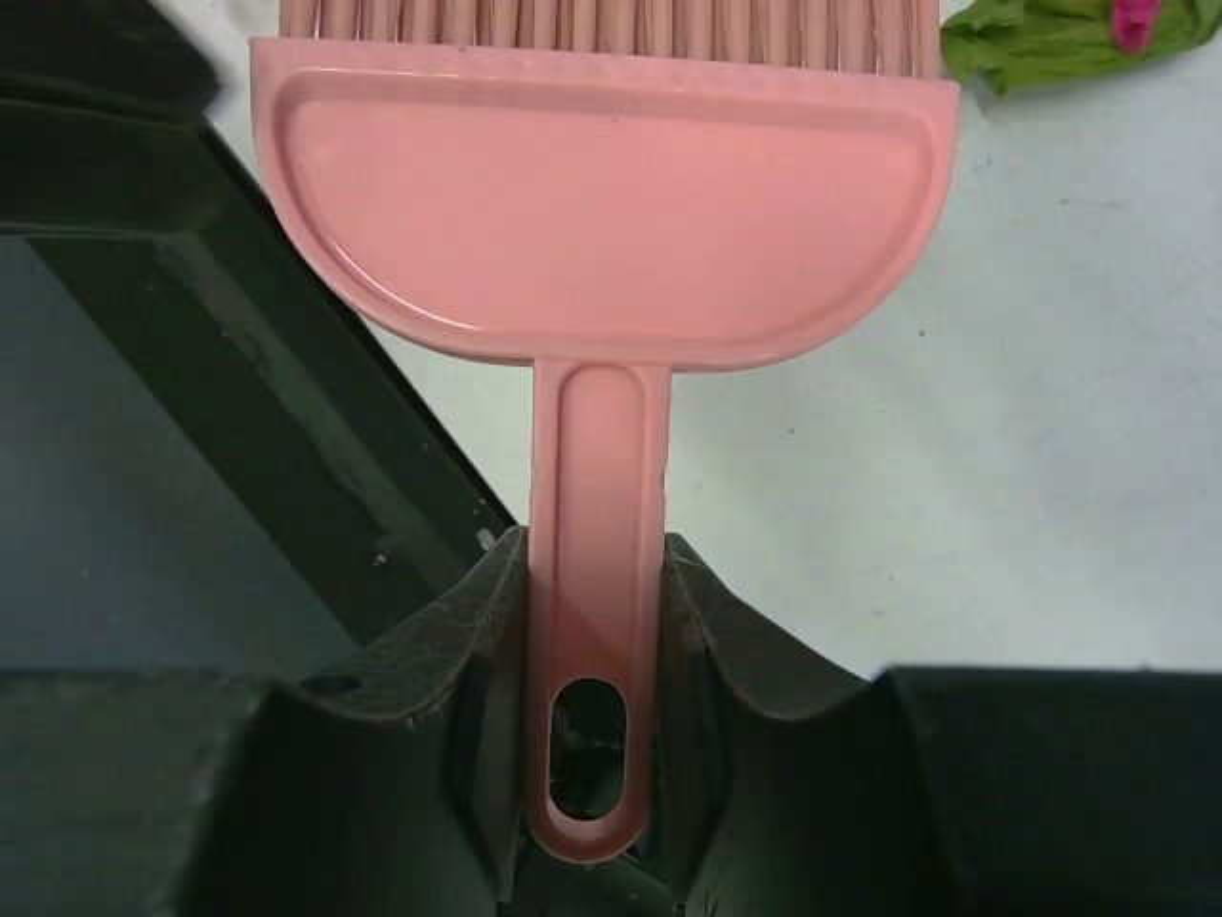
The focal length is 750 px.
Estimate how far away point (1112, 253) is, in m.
0.30
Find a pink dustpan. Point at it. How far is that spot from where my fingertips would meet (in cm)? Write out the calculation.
Where the fingertips would meet: pixel (592, 550), depth ≈ 14.9 cm
Pink dustpan: pixel (608, 220), depth ≈ 11.8 cm
Ahead = object depth - fingertip depth = 11.8 - 14.9 = -3.1 cm
Right of the fingertips ≈ 0.3 cm
Down from the fingertips ≈ -5.6 cm
Total distance = sqrt(ahead^2 + right^2 + down^2) = sqrt((-3.1)^2 + 0.3^2 + (-5.6)^2) = 6.4 cm
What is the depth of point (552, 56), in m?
0.11
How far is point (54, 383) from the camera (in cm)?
46.1
